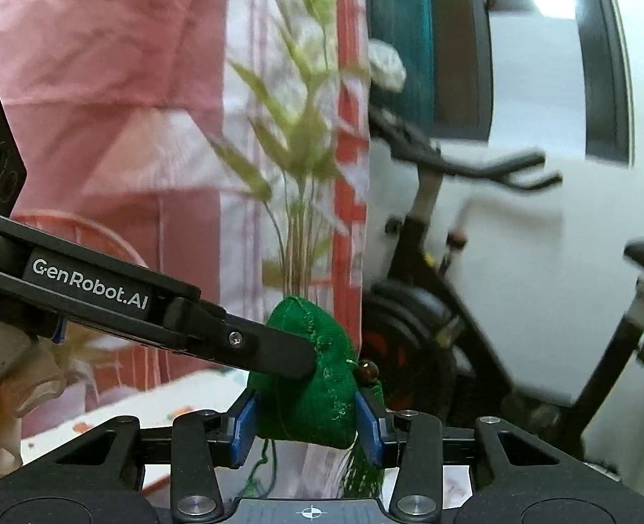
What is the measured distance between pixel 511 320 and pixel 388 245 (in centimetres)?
43.8

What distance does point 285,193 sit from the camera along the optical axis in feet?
2.205

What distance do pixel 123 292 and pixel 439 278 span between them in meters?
0.848

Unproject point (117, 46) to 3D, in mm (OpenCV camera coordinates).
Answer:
(-267, -301, 389)

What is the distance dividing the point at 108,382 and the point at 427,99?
1.344 meters

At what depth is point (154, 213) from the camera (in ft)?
1.612

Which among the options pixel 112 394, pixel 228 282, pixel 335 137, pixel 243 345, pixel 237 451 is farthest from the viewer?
pixel 335 137

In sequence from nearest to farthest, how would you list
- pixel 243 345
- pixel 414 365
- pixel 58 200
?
pixel 243 345, pixel 58 200, pixel 414 365

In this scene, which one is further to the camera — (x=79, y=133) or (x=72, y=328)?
(x=72, y=328)

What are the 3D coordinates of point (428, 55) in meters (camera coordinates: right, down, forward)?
(0.410, -0.810, 1.252)

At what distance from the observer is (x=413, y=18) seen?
126.5 centimetres

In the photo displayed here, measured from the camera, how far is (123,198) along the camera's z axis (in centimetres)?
45.0

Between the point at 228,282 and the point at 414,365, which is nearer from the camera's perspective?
the point at 228,282

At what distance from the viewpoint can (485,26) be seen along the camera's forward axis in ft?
3.405

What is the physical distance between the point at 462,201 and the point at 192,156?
836 mm

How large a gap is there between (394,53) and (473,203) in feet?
2.076

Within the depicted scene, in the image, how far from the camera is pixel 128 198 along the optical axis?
0.456 meters

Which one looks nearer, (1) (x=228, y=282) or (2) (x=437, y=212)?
(1) (x=228, y=282)

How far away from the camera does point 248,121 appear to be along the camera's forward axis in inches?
22.86

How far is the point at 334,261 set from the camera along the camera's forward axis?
80.2 cm

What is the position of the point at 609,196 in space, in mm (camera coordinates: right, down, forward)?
(773, -203, 780)

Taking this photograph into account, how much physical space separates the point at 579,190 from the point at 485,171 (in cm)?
51.8

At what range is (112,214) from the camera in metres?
0.442
